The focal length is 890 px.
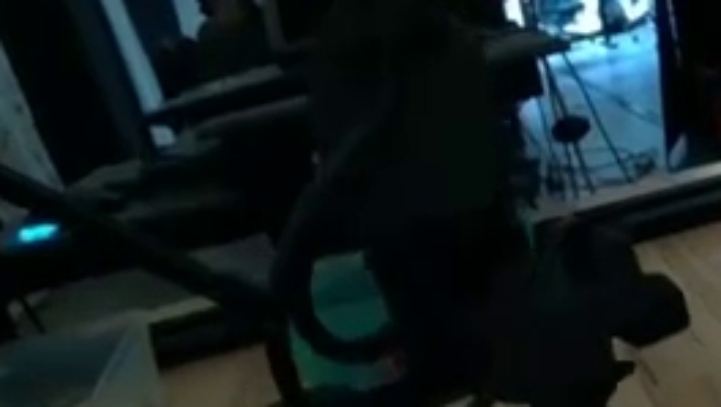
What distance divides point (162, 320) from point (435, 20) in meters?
0.61

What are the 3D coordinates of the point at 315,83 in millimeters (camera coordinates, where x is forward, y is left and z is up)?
(275, 12, 35)

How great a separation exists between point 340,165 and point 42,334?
0.61 meters

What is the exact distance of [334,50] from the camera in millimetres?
274

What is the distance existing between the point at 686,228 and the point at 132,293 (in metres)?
0.53

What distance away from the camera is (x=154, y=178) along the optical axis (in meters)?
1.26

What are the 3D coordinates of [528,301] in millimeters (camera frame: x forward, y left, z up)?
(292, -56, -33)

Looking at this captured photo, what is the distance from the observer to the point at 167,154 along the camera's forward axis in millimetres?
1308

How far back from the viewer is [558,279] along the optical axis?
0.30m

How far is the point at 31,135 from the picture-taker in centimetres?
528.0

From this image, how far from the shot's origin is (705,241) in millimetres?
702

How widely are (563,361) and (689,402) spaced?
0.20 m

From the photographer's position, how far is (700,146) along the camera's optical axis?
3.94 m

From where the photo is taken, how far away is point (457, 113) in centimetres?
26.9

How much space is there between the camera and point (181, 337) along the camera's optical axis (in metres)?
0.78

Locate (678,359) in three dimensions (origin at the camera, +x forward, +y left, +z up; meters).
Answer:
(0.521, -0.195, -0.095)
